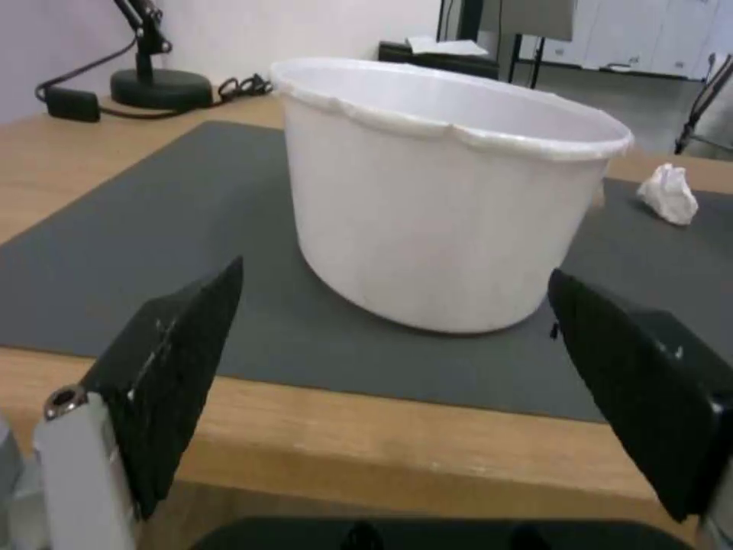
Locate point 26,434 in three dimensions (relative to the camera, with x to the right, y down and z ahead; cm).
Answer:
(-14.3, 4.9, 15.5)

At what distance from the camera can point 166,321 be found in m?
0.09

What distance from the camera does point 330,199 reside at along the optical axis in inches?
8.16

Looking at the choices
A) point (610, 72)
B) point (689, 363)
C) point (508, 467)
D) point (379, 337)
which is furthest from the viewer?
point (610, 72)

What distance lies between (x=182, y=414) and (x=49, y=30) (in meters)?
0.96

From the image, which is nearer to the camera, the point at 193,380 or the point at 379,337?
the point at 193,380

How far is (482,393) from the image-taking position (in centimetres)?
18.9

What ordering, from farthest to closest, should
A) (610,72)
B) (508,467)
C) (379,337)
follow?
(610,72), (379,337), (508,467)

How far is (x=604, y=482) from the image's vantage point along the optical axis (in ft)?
0.52

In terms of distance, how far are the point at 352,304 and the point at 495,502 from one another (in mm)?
114

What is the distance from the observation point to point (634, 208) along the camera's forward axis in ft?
1.47

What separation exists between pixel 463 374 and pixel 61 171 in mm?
374

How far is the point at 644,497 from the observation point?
6.14 inches

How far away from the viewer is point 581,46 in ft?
8.27

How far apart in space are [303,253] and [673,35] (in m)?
3.37

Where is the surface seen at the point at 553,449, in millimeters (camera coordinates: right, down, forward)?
(86, 59, 169)

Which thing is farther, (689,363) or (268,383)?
(268,383)

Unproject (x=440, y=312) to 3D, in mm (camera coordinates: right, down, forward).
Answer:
(42, 15, 213)

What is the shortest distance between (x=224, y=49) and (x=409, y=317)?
72.5 cm

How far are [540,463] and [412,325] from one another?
8.5 cm

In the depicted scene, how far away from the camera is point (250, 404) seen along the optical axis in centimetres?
16.9

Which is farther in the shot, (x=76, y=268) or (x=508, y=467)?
(x=76, y=268)

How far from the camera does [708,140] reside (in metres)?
1.74
